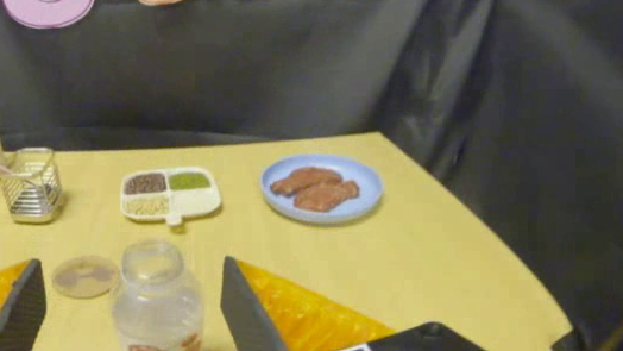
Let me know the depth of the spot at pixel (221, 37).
about 80.3 centimeters
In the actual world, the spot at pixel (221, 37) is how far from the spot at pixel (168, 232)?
about 53.0 centimeters
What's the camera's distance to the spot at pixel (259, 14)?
about 79.9 centimeters
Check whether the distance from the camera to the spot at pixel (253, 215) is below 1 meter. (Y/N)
Y
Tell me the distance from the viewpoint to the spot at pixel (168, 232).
about 51.9 centimeters
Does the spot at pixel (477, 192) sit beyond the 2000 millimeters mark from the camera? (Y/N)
N
